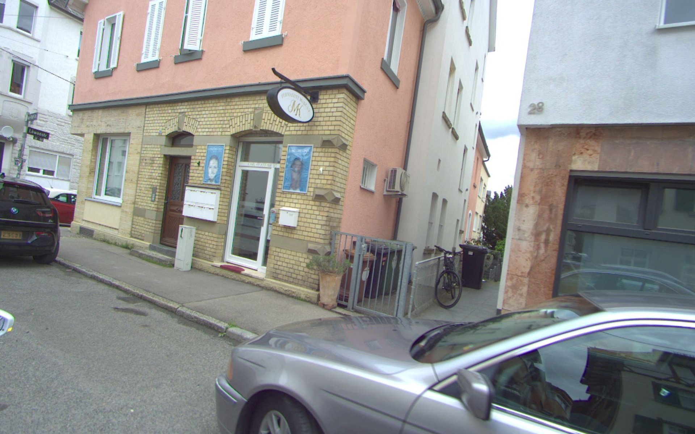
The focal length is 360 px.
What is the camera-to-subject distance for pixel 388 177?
28.1 ft

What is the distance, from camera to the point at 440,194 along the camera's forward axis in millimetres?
11073

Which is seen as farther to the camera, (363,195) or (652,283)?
(363,195)

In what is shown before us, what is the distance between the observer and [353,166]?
22.4 feet

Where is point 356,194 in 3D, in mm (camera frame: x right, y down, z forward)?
(146, -625, 7107)

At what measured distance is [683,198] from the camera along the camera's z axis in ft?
12.9

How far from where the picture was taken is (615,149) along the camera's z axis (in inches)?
164

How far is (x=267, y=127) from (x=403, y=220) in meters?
4.27

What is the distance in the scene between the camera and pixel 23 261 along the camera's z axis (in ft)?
23.3

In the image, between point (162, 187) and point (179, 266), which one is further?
point (162, 187)

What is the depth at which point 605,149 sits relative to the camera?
4.22 metres

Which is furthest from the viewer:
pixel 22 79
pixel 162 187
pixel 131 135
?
pixel 22 79

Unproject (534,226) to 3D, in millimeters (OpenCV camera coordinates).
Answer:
(2369, 2, 4565)

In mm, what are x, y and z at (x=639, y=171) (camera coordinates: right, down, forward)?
(3278, -593, 4027)

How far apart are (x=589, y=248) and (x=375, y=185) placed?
4.46 m

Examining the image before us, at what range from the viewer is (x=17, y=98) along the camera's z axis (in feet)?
62.9

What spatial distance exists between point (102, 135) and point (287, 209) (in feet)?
27.2

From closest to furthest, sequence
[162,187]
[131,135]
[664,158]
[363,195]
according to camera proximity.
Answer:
[664,158] → [363,195] → [162,187] → [131,135]

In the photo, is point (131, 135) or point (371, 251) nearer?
point (371, 251)

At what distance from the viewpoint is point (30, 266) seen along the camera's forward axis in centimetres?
672

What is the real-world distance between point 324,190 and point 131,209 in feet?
21.3

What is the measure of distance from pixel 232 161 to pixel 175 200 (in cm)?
275

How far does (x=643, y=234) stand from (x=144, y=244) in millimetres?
10043
